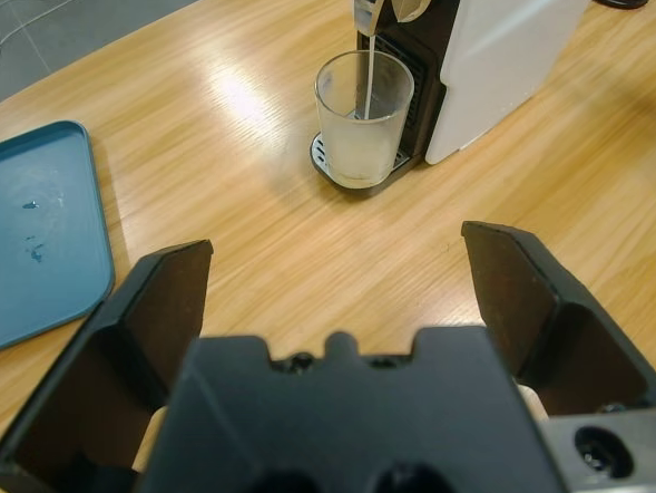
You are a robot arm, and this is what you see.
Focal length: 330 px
For the log: distance between the point at <405, 151> and the coffee @ <361, 162>? Use meters. No need to be exact. 0.07
Give the depth of the coffee @ <361, 162> relative to the camera. Use meters. No need to be exact. 0.28
Which is more close to camera, the point at <451, 398> or the point at <361, 216>? point at <451, 398>
Find the depth of the point at <407, 315>. Use meters. No need to be exact. 0.28
Depth of the point at <119, 320> from the viewer? Use meters. No need to be exact. 0.07
Is the point at <227, 48> nearer the camera than the point at <549, 215> is? True or false? false
depth of the point at <405, 151>
Use meters. No need to be exact. 0.32
